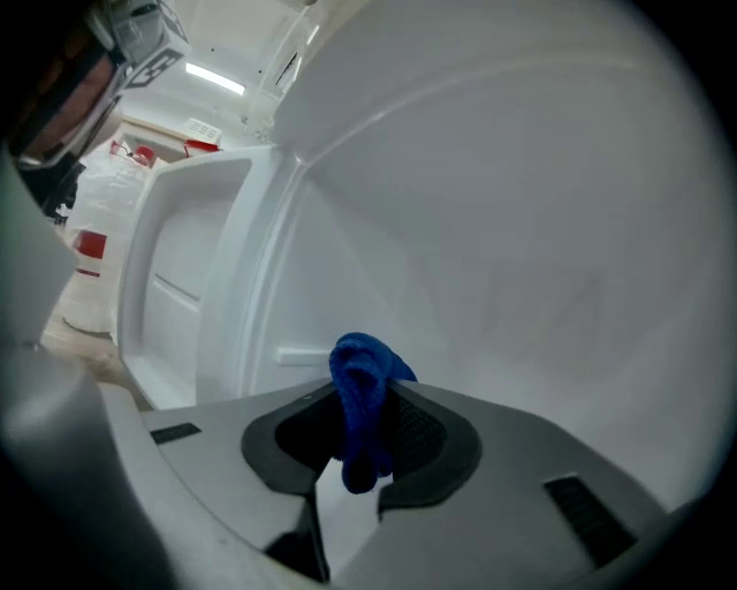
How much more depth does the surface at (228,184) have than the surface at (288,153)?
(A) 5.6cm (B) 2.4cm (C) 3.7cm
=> B
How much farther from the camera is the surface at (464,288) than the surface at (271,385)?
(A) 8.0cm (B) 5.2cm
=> B
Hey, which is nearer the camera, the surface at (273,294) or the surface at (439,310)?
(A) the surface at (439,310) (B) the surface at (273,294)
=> B
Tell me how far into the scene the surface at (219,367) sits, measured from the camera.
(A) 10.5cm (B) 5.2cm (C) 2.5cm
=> A
